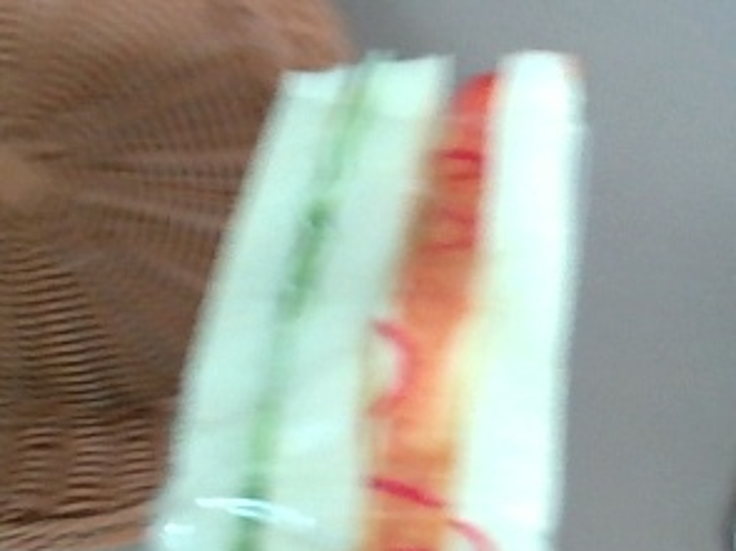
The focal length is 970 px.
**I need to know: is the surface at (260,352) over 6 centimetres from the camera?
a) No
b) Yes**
b

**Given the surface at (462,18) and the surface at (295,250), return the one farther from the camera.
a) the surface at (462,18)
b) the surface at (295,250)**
a

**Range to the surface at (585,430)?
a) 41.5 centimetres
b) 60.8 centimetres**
a

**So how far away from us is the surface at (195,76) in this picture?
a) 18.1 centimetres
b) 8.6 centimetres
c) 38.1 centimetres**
c

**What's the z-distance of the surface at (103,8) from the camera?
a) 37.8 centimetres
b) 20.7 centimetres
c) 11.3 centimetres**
a

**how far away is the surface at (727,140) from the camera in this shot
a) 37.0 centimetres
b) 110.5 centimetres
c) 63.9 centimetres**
a

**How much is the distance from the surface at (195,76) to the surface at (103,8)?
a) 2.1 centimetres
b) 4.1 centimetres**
b

